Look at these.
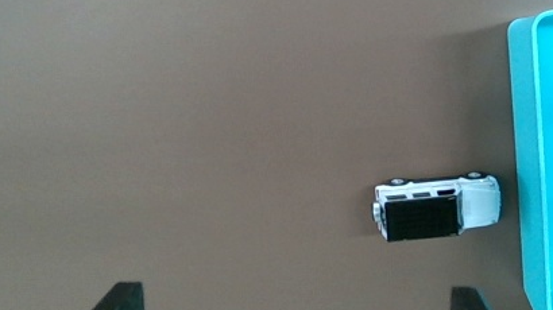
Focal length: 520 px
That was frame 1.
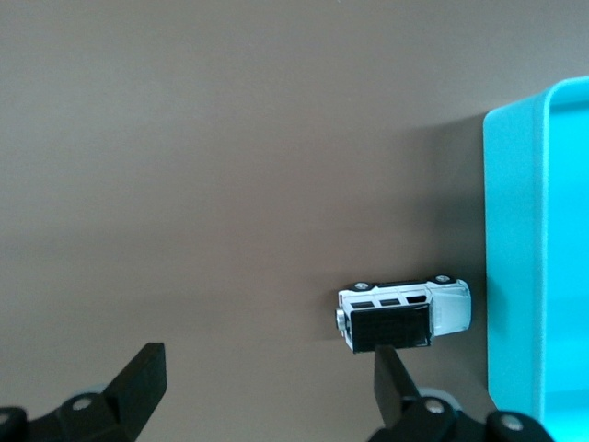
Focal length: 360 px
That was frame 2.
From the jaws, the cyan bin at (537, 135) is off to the right as seen in the photo.
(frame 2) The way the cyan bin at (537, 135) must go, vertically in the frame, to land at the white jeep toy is down.
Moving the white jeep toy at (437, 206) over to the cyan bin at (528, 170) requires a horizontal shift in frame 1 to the right.
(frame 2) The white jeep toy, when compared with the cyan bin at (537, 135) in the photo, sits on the left.
